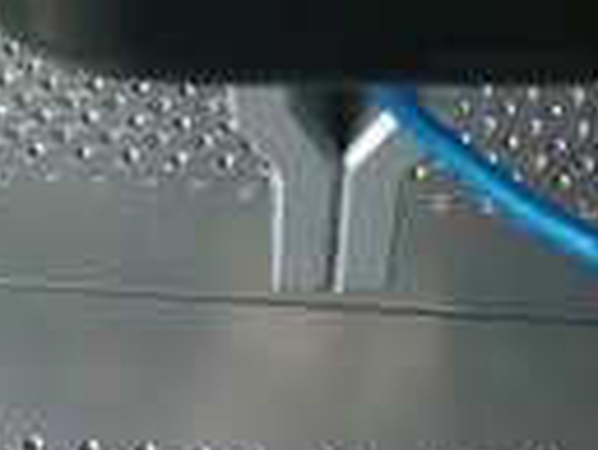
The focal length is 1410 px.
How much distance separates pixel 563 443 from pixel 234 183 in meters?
0.17

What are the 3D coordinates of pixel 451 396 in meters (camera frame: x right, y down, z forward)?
(0.056, 0.063, 0.520)

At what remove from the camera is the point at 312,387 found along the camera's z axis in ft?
1.70

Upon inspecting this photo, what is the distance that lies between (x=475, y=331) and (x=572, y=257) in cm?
5.5

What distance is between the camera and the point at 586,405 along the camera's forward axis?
521mm

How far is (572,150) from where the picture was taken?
1.970ft

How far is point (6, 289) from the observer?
0.54 metres

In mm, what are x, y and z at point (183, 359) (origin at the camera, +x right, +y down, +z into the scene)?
(-43, 50, 522)

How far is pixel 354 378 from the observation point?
0.52 meters

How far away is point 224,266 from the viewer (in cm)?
55.0

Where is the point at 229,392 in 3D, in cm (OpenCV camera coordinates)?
(-2.5, 6.1, 51.5)

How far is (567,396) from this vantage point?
523 mm

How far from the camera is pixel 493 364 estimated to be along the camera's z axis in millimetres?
530

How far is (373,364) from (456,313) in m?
0.04

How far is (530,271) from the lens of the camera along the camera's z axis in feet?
1.83
